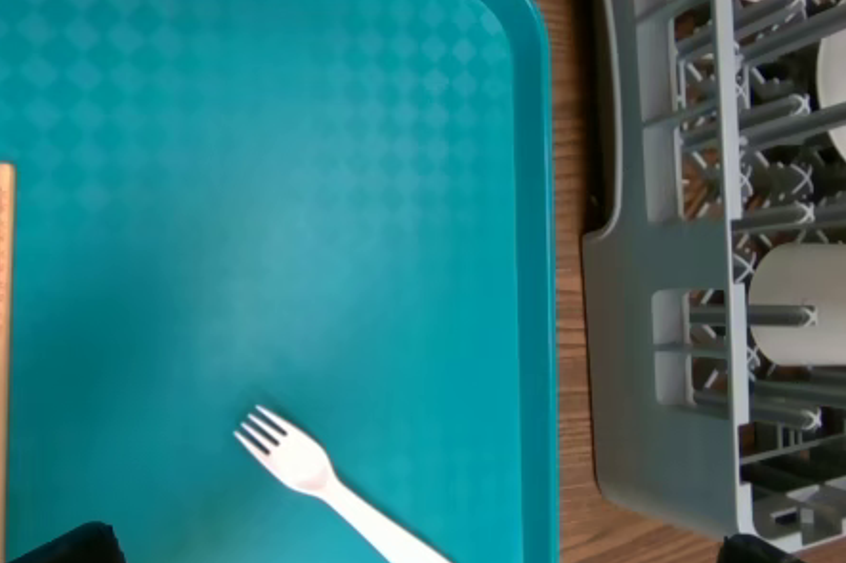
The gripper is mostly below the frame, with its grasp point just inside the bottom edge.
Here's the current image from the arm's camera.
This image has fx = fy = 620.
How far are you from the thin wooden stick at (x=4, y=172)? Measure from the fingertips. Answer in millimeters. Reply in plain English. Distance from the claw tips to the thin wooden stick at (x=4, y=172) is estimated at 268 millimeters.
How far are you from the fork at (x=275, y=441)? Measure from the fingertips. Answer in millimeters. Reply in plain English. Distance from the claw tips to the fork at (x=275, y=441) is estimated at 225 millimeters.
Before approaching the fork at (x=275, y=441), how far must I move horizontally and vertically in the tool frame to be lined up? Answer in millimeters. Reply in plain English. To center the fork at (x=275, y=441) on the tool axis, the gripper moves 72 millimeters left and 110 millimeters down.
